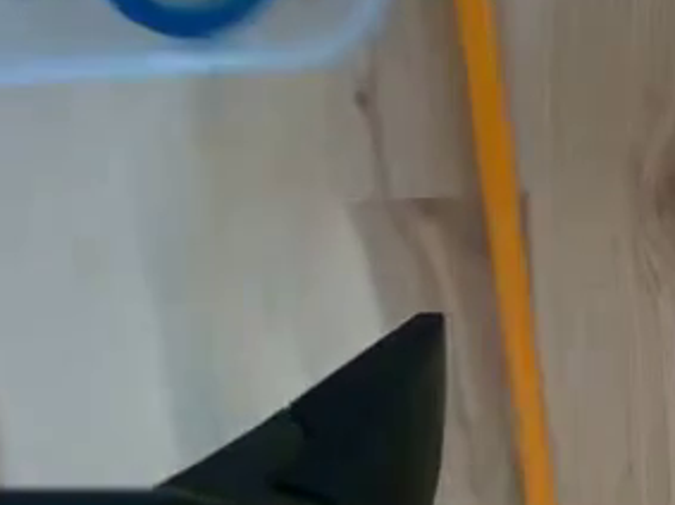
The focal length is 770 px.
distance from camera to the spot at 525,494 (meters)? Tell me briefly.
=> Somewhere near 0.201m.
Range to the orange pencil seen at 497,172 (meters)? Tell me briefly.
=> 0.173m from the camera.
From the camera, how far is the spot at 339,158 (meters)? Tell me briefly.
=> That's 0.177m.
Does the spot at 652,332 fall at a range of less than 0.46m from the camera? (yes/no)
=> yes
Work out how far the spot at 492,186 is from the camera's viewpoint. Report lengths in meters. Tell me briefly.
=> The camera is 0.174m from the spot at 492,186.
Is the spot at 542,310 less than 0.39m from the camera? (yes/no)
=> yes
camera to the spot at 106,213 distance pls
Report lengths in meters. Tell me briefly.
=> The depth is 0.187m.
